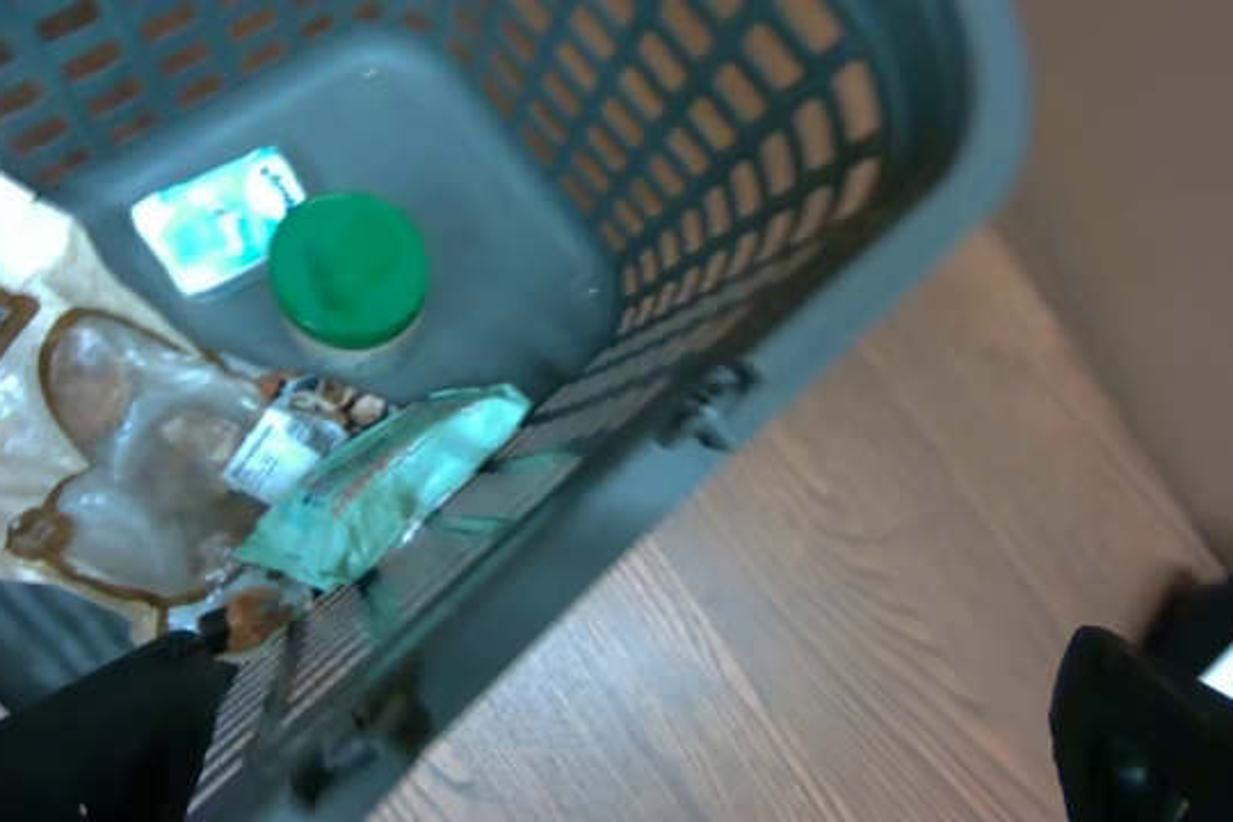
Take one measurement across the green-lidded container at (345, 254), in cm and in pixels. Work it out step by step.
Actual size ≈ 6.4 cm
Opposite edges: (270, 278), (428, 278)
Size in the image = 428 - 270 = 158 px
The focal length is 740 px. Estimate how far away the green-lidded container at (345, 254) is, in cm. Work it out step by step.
Distance = focal length · actual size / size in the image = 740 · 6.4 / 158 = 30.0 cm
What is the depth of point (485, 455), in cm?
33.9
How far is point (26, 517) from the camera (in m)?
0.311
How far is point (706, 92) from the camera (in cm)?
30.5
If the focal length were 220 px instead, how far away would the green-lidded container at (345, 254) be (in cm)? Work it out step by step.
Distance = focal length · actual size / size in the image = 220 · 6.4 / 158 = 8.9 cm
